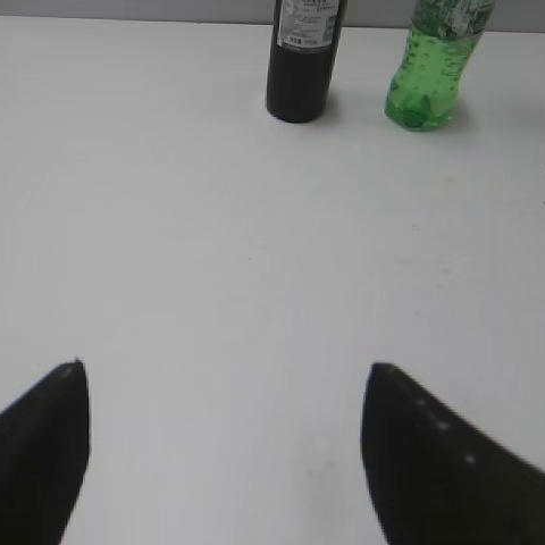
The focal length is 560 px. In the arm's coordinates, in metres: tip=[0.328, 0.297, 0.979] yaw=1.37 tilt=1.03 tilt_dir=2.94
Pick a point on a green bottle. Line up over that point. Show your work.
Green bottle: at (447, 27)
Going straight down, the gripper lands: below the picture
Offset right in the picture ≈ 0.185 m
Offset up in the picture ≈ 0.376 m
Picture right, in the arm's axes = (cos(yaw), sin(yaw)) = (cos(1.37), sin(1.37)) = (0.199, 0.980)
Picture up, in the arm's axes = (-sin(yaw), cos(yaw)) = (-0.980, 0.199)
Move = offset right * picture right + offset up * picture up = 0.185 * (0.199, 0.980) + 0.376 * (-0.980, 0.199) = (-0.332, 0.256) m
New position = tip + move = (0.328, 0.297) + (-0.332, 0.256) = (-0.004, 0.553) m
Distance to move = sqrt((-0.332)^2 + 0.256^2) = 0.419 m
Already lined up (within 0.02 m)? 0.419 >= 0.02, so no
